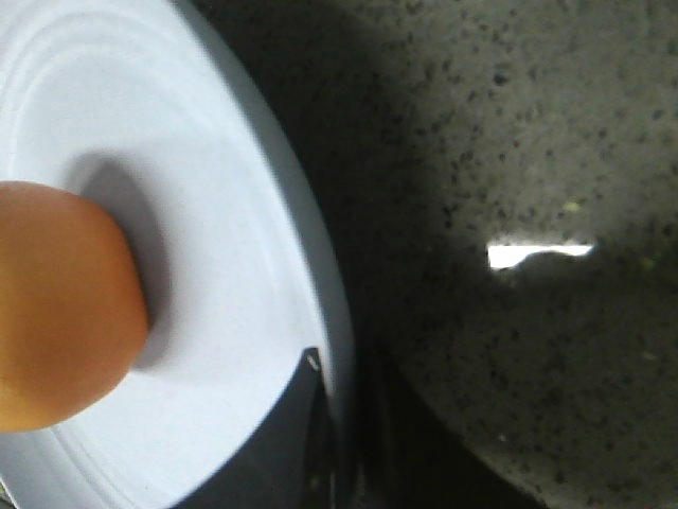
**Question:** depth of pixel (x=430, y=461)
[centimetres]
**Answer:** Pixel (x=430, y=461) sits about 7.0cm away.

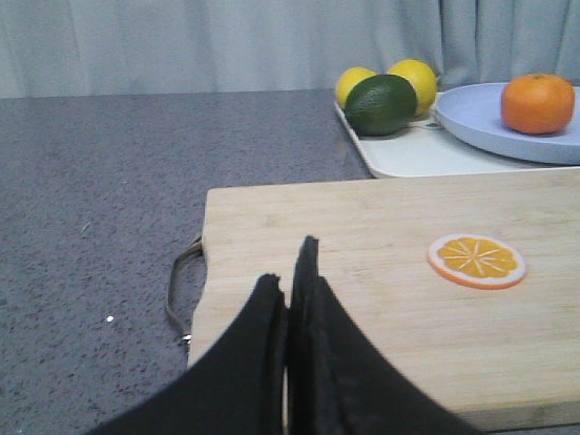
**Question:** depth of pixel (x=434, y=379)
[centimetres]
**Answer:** Pixel (x=434, y=379) sits about 23.9cm away.

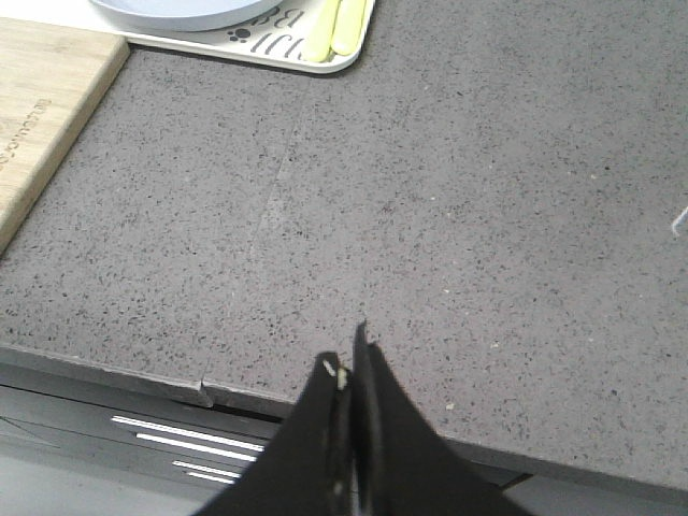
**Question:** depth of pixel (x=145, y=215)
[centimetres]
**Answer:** Pixel (x=145, y=215) sits about 36.4cm away.

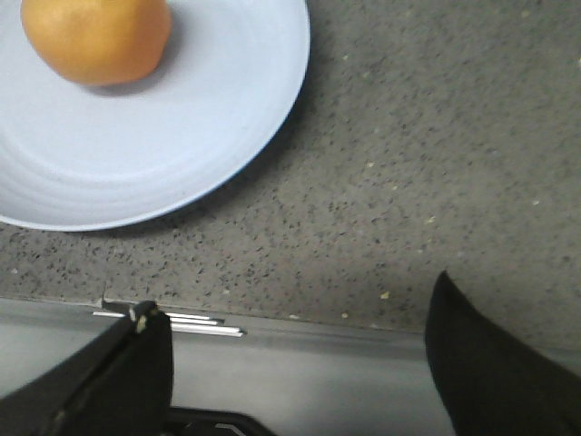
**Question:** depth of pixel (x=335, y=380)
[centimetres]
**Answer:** Pixel (x=335, y=380) sits about 21.6cm away.

